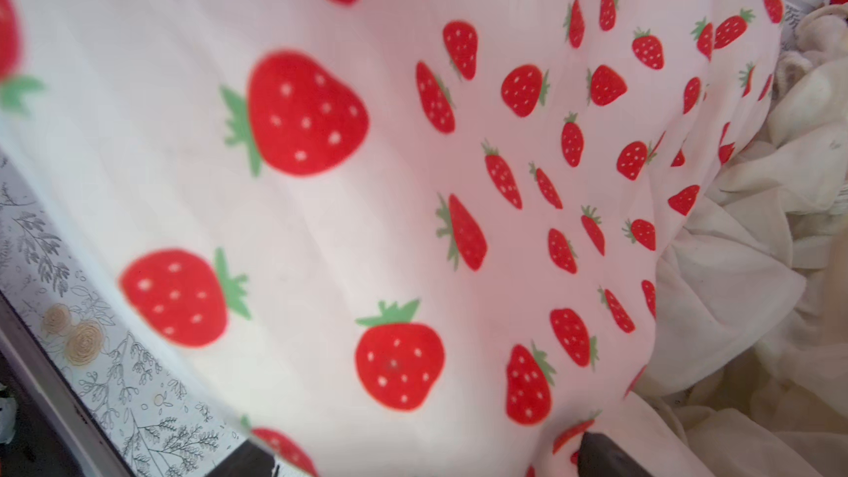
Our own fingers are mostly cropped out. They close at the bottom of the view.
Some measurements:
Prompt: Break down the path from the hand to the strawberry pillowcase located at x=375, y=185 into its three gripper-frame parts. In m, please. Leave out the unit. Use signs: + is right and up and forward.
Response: [-0.009, +0.075, -0.005]

